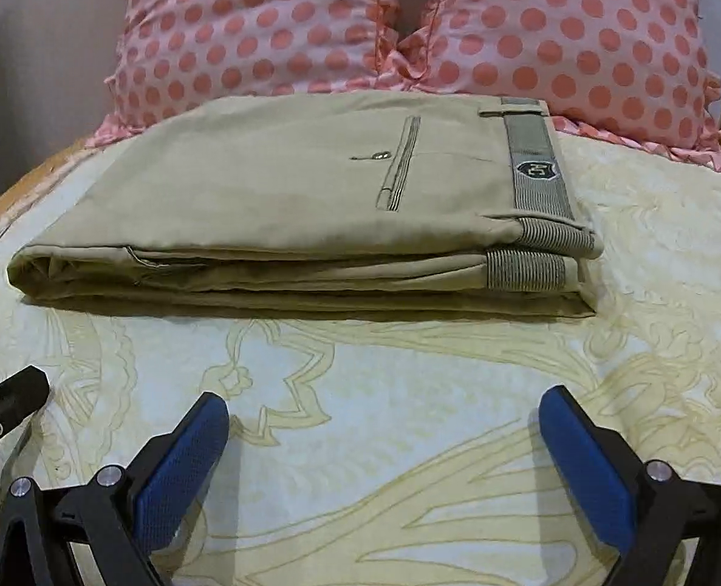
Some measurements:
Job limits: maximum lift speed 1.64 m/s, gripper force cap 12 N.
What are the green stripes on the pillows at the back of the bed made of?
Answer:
The pillows don't have green stripes; they have a pattern of round dots.
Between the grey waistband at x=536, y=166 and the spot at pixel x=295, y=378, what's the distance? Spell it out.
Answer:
seventeen centimetres
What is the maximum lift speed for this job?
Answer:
1.64 m/s
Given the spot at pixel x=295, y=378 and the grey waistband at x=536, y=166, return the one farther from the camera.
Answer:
the grey waistband at x=536, y=166
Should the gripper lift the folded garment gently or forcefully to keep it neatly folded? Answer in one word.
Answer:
Gently
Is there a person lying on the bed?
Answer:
No, nobody is there.
